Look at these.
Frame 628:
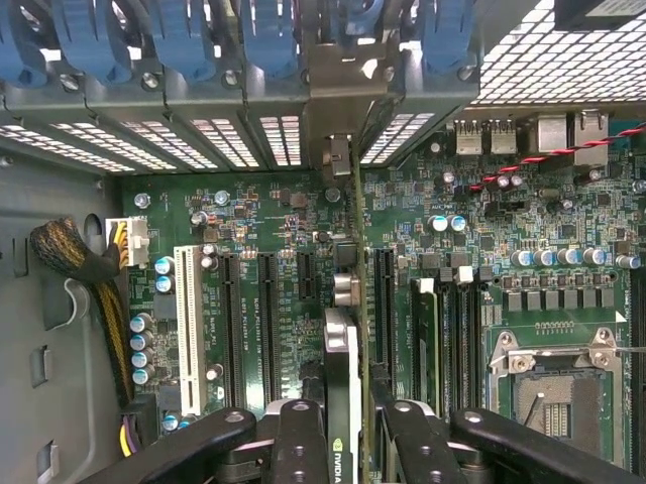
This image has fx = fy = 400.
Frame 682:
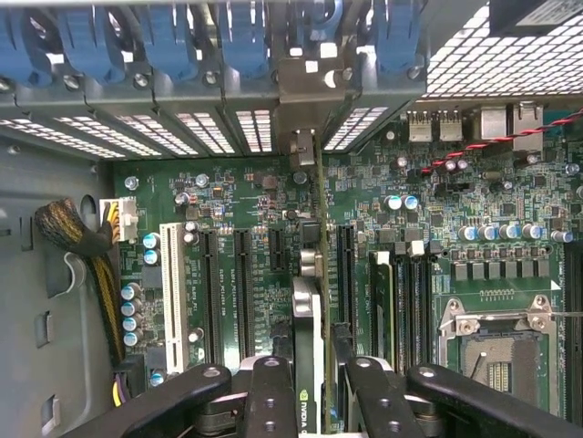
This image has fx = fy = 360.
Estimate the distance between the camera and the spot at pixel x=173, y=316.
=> ~0.205 m
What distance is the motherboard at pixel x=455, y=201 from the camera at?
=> ~0.220 m
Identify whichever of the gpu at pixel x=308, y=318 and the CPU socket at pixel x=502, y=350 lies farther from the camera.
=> the CPU socket
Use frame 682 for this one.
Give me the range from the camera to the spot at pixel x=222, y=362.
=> ~0.217 m
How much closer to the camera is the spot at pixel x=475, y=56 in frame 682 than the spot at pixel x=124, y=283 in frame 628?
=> 0.076 m
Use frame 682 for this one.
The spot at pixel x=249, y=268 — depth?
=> ~0.215 m
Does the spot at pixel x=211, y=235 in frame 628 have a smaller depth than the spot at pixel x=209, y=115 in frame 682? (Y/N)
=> N
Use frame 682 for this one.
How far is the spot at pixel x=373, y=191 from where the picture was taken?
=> ~0.219 m
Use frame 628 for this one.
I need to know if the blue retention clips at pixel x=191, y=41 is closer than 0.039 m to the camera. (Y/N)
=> N
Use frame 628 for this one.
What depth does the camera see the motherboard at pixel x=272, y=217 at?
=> ~0.212 m
